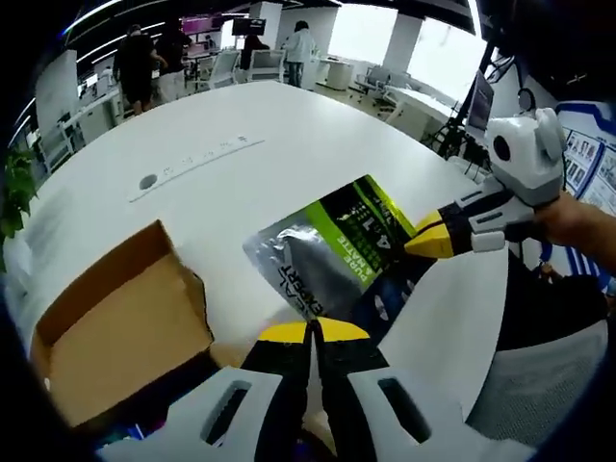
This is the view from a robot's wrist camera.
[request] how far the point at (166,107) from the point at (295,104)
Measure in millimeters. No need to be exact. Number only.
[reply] 512
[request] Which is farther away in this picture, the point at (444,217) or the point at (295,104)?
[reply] point at (295,104)
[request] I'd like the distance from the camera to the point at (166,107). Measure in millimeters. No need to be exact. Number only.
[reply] 517
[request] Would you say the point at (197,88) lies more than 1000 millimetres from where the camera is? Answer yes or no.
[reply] yes
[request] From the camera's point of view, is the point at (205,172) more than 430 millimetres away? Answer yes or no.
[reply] no
